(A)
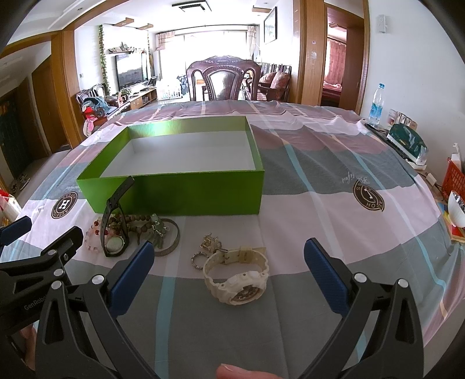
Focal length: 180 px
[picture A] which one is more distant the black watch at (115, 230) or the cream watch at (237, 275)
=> The black watch.
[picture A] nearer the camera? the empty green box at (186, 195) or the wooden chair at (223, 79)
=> The empty green box.
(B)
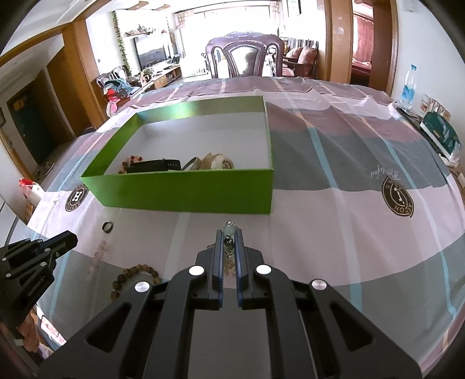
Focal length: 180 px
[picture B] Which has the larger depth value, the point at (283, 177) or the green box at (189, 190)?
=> The point at (283, 177).
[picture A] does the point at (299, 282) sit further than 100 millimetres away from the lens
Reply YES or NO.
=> YES.
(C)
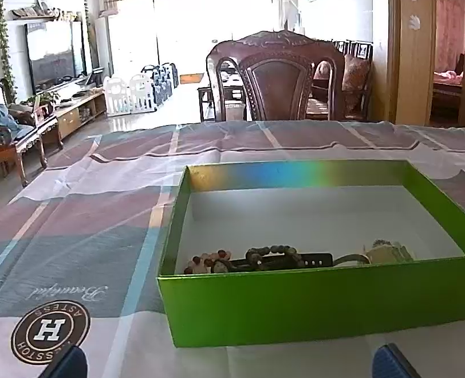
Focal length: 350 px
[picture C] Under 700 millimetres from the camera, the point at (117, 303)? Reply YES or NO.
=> YES.
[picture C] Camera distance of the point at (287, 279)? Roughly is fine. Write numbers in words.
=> Two hundred twenty-six millimetres.
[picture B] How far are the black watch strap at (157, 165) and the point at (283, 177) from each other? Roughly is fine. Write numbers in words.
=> Two hundred one millimetres.
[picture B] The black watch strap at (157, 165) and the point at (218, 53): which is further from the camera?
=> The point at (218, 53).
